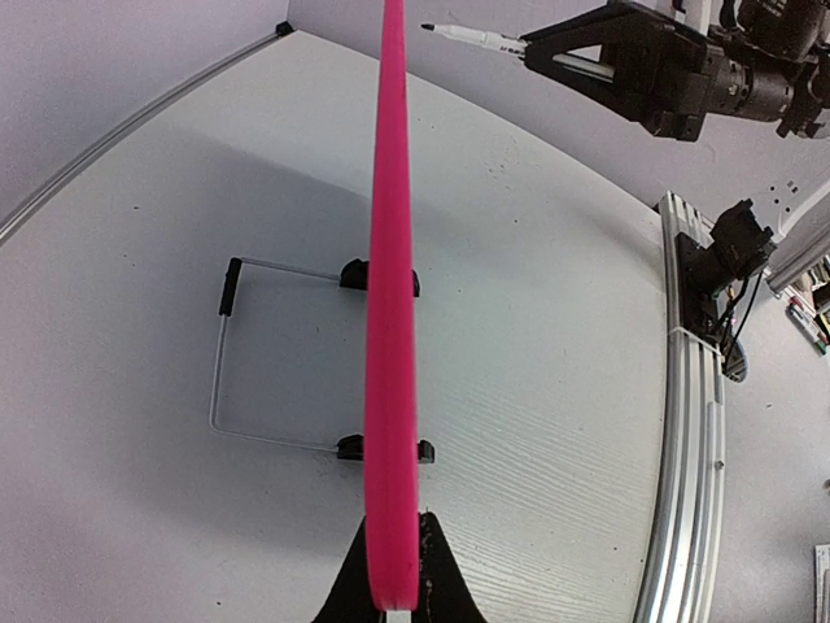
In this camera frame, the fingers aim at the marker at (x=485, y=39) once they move up.
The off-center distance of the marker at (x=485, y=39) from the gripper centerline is 1.7 inches to the right.
